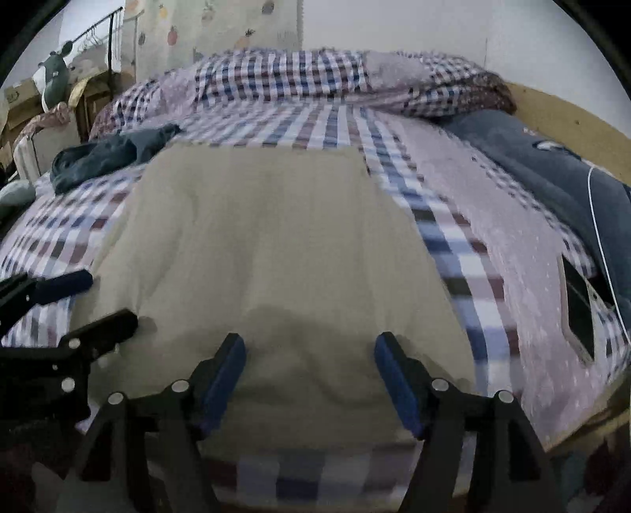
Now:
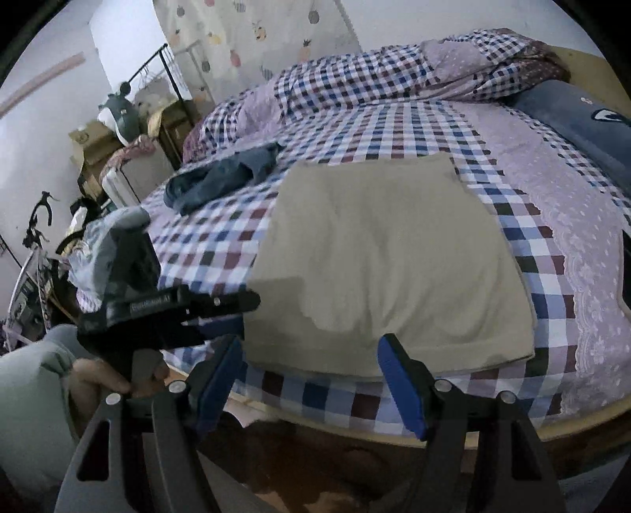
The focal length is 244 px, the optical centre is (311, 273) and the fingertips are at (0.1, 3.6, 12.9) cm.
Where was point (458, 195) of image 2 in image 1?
[366, 194]
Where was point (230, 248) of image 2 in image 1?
[79, 238]
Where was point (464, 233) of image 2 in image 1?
[370, 240]
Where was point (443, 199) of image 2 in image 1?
[347, 196]
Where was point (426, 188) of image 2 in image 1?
[326, 182]
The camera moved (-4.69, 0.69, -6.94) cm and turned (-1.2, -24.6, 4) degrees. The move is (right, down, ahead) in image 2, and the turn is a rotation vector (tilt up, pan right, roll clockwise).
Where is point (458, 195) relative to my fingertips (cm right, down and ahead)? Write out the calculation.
Same point in image 1: (366, 194)
Lens distortion: too large to triangulate
Depth ≈ 24.0 cm
Right of the camera ≈ 17.4 cm
Down from the camera ≈ -9.2 cm
From the fingertips = (right, down, depth) - fingertips = (17.4, -9.2, 24.0) - (0.1, 3.6, 12.9) = (17.3, -12.8, 11.1) cm
Between the fingers? no
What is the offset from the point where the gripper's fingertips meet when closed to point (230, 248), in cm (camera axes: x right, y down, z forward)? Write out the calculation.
Same point in image 1: (79, 238)
Lens distortion: too large to triangulate
Depth ≈ 32.8 cm
Right of the camera ≈ -11.3 cm
Down from the camera ≈ -3.4 cm
From the fingertips = (right, down, depth) - fingertips = (-11.3, -3.4, 32.8) - (0.1, 3.6, 12.9) = (-11.4, -7.0, 19.9) cm
Between the fingers? no
